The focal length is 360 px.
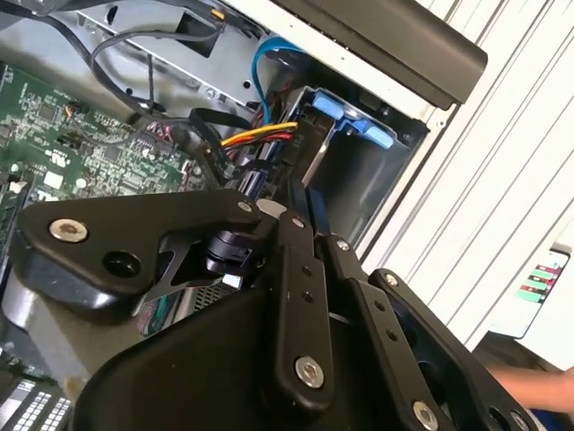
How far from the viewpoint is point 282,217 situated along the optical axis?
120 mm

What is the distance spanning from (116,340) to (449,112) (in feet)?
0.592

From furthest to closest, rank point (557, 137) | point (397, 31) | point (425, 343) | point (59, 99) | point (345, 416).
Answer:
point (557, 137) > point (59, 99) > point (397, 31) > point (425, 343) > point (345, 416)

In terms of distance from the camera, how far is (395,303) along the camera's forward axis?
4.19 inches

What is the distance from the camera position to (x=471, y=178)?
38.0 centimetres

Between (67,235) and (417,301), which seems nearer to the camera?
(67,235)

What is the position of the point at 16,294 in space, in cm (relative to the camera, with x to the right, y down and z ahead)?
(-5.2, 1.5, 6.8)

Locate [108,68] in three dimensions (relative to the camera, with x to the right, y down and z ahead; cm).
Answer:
(-15.0, -12.4, 29.8)

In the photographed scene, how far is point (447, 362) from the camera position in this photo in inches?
3.50

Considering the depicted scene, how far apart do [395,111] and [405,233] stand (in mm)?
221

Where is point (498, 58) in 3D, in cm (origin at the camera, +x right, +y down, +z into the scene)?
(20.7, -15.3, 34.3)

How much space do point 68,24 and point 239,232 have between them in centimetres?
27.0

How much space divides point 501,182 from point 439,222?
0.079 m

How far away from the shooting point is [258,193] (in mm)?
200

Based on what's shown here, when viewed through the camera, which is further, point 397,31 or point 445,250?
point 445,250

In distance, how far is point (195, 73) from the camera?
224 mm

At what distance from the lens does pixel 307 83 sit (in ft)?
0.648

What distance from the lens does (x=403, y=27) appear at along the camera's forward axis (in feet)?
0.548

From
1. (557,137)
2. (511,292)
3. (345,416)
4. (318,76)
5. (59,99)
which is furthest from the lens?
(511,292)

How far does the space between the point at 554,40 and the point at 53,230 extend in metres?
0.446

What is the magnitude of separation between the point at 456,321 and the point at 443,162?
200mm

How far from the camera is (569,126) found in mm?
370

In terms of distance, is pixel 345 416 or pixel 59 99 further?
pixel 59 99
